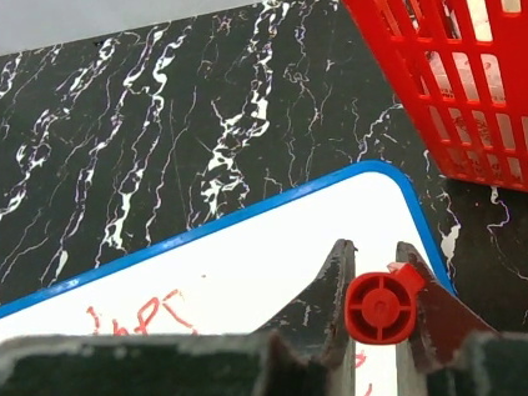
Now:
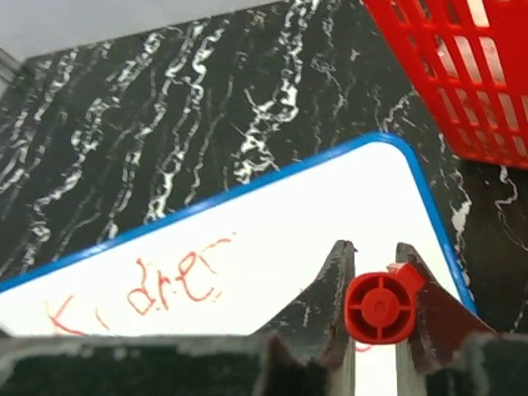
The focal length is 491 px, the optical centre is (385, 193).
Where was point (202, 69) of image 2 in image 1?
[163, 78]
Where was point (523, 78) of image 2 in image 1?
[526, 97]
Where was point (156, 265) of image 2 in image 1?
[111, 315]
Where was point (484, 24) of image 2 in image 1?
[487, 39]
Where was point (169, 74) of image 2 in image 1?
[126, 83]
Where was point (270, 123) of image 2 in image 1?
[239, 138]
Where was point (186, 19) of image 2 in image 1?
[145, 23]
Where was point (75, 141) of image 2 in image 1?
[20, 157]
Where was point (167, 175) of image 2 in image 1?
[125, 195]
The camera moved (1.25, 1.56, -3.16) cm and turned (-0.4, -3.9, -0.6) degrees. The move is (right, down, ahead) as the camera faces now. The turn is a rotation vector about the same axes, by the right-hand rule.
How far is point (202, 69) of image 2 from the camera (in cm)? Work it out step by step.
Same point in image 1: (163, 78)
Lens distortion: small
Without the rotation = (163, 78) rotated by (0.4, 3.9, 0.6) degrees = (203, 76)
Parallax in y = 76 - 69 = 7 px, too small to triangulate
Depth by eye ≈ 61.9 cm
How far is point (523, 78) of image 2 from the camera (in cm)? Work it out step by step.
Same point in image 1: (526, 97)
Lens distortion: small
Without the rotation = (526, 97) rotated by (0.4, 3.9, 0.6) degrees = (564, 93)
Parallax in x = 564 - 523 = 41 px
Pixels from centre = 564 - 385 = 179 px
Depth = (focal length * move right - pixels from centre * move ahead) / parallax = (491 * 1.25 - 179 * (-3.16)) / 41 = (613.75 - (-565.64)) / 41 = 1179.39 / 41 = 28.8 cm
